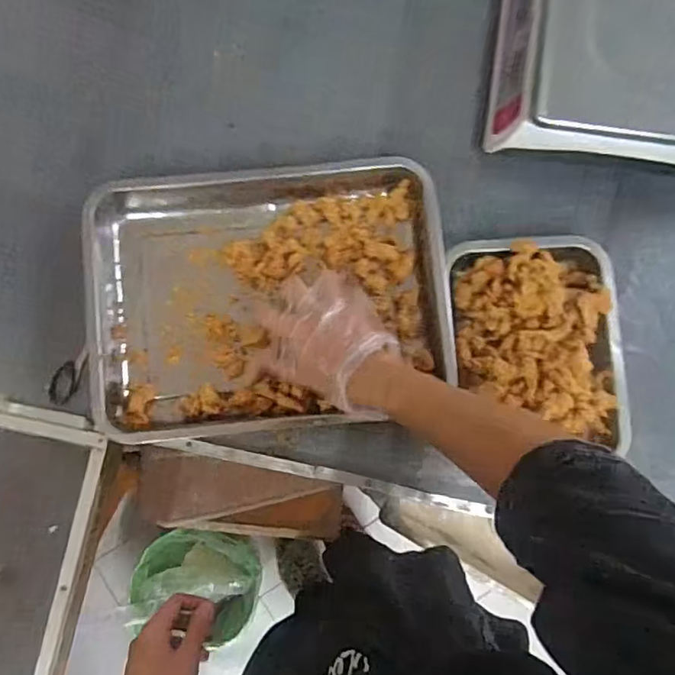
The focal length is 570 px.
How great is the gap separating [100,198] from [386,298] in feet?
1.13

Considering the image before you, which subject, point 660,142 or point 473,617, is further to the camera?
point 660,142

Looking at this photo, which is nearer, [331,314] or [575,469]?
[575,469]

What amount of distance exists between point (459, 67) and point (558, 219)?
22.6 cm

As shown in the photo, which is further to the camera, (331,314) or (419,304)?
(419,304)

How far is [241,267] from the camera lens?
660 mm

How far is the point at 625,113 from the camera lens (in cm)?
61.7

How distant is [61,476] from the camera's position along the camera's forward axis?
61.6cm

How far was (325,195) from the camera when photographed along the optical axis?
68.4 centimetres

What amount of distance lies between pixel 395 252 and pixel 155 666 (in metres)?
0.49

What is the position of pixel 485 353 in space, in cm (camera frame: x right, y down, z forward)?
(16.1, 2.1, 63.4)

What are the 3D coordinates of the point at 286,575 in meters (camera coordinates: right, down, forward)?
(-0.125, 0.579, 1.328)

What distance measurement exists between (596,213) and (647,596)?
0.53m

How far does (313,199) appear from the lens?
2.241 feet

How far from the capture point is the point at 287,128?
2.360ft

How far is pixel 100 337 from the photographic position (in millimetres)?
615

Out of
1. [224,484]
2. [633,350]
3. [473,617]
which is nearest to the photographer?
[473,617]

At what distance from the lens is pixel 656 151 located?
62.1cm

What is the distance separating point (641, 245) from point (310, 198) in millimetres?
395

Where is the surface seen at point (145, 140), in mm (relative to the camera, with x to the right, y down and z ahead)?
(-234, -235, 696)

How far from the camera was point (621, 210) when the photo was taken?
704 mm

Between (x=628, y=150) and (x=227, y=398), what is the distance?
1.650 feet

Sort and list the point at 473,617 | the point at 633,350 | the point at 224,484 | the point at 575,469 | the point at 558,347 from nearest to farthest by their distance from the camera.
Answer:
the point at 575,469
the point at 473,617
the point at 558,347
the point at 633,350
the point at 224,484
